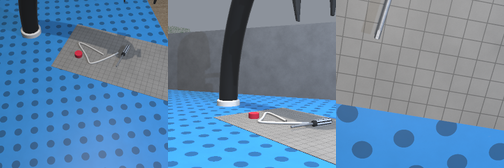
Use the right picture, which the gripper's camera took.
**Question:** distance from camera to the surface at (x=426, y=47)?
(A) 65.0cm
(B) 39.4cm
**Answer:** B

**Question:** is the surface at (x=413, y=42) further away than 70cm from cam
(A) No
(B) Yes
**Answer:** A

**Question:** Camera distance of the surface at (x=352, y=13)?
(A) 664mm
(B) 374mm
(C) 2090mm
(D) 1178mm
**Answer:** B

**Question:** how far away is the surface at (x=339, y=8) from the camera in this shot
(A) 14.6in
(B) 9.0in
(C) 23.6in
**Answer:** A

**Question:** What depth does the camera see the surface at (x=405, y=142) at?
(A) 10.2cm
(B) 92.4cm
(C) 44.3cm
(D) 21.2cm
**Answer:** C

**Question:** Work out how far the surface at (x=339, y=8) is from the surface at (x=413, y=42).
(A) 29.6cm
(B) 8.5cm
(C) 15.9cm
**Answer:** B

